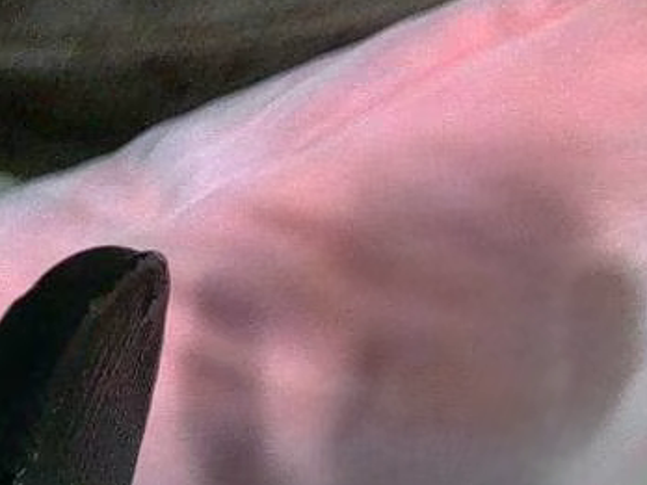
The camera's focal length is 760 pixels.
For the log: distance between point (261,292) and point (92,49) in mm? around 69 millimeters
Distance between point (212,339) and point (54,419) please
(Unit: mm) around 89 millimeters
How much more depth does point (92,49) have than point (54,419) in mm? around 102 millimeters
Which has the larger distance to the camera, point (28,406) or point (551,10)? point (551,10)
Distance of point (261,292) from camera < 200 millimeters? yes
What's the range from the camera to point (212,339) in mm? around 157 millimeters
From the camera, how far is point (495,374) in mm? around 158 millimeters
